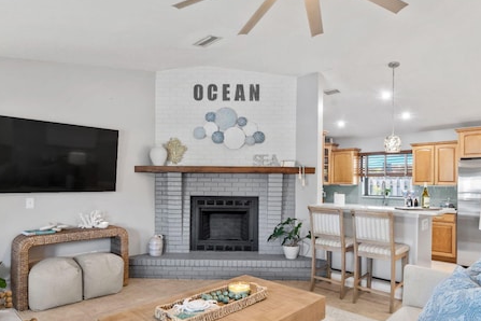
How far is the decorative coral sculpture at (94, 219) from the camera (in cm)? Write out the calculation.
Edge pixels: (78, 222), (109, 222)
Real span ≈ 37.2 cm
Span in the image = 109 - 78 = 31 px
Focal length ≈ 330 px
Distance = focal length · real span / span in the image = 330 · 37.2 / 31 = 396.0 cm
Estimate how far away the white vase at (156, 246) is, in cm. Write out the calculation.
Edge pixels: (156, 234), (156, 257)
Real span ≈ 29.7 cm
Span in the image = 257 - 234 = 23 px
Distance = focal length · real span / span in the image = 330 · 29.7 / 23 = 426.1 cm
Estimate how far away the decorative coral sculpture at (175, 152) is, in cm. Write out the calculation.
Edge pixels: (175, 137), (175, 164)
Real span ≈ 37.0 cm
Span in the image = 164 - 137 = 27 px
Distance = focal length · real span / span in the image = 330 · 37.0 / 27 = 452.2 cm
